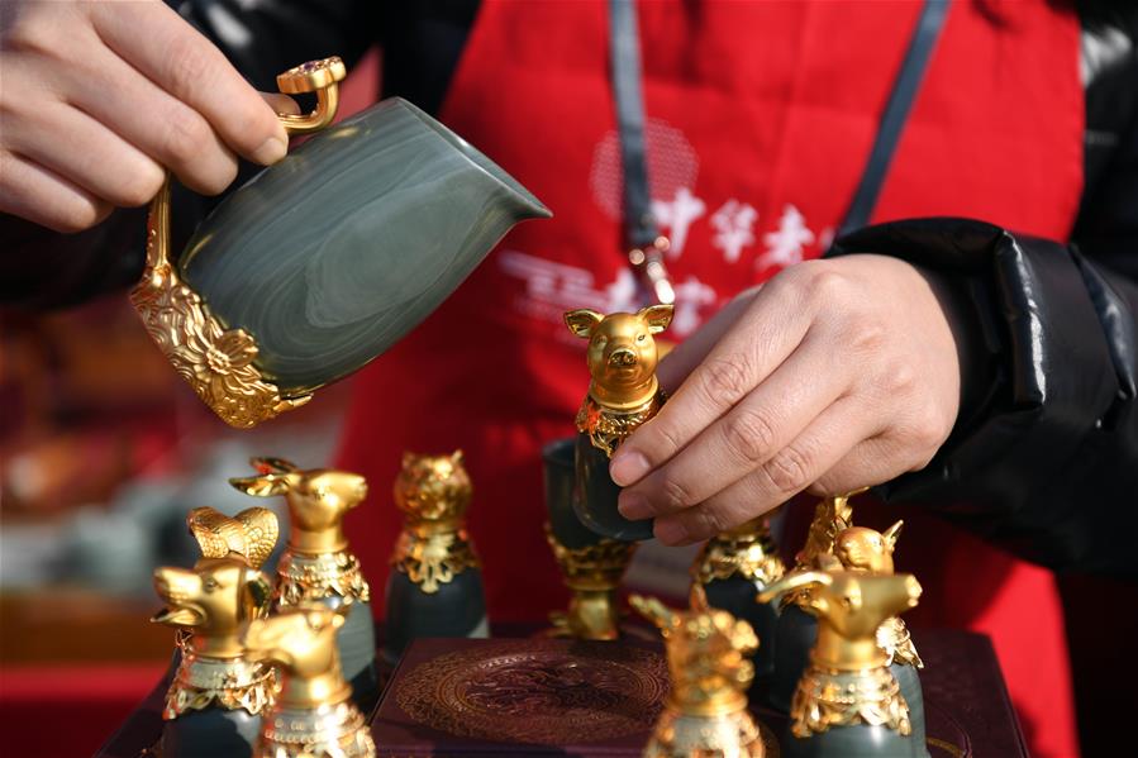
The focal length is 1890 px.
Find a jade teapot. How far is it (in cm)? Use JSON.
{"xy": [324, 252], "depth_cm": 64.1}
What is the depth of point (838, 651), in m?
0.60
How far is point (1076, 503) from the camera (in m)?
0.79
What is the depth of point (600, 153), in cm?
91.5
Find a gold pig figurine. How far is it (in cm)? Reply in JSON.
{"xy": [613, 408], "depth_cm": 66.9}
